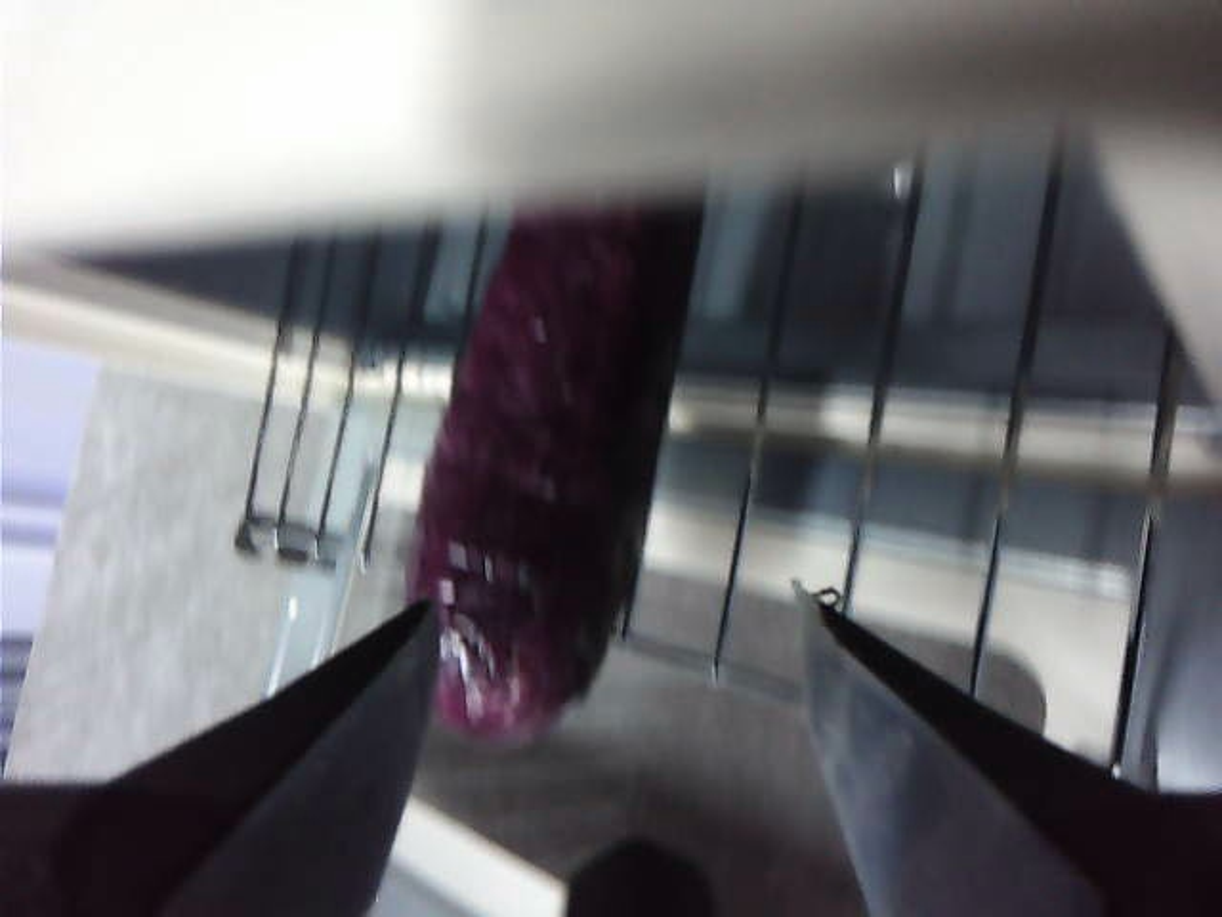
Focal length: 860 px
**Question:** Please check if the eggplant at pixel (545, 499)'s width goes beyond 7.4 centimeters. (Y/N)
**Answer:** N

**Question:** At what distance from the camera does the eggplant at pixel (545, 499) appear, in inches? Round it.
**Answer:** 6 inches

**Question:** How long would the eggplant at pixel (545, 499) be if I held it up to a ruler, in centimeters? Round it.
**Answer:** 10 centimeters

